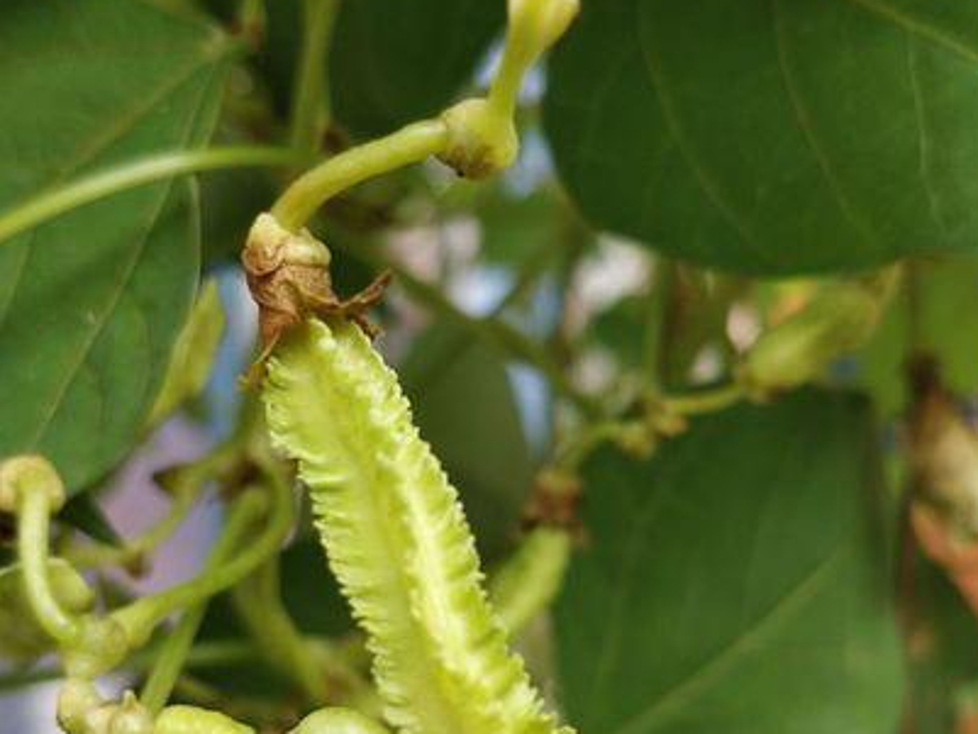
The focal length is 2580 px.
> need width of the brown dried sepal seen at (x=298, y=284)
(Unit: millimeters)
Close to 16 mm.
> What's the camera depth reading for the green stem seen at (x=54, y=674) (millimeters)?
435 mm.
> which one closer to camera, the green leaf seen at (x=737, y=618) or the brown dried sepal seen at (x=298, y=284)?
It looks like the brown dried sepal is nearer.
